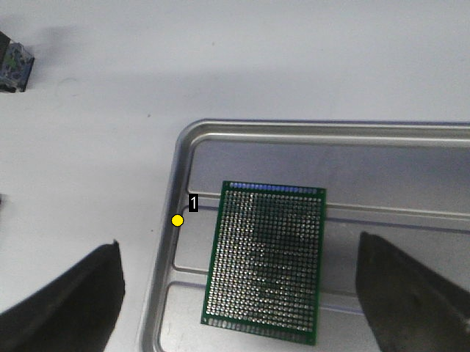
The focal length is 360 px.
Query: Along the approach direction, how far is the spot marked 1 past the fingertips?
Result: 90 millimeters
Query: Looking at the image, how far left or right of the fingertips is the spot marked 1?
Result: 35 millimeters left
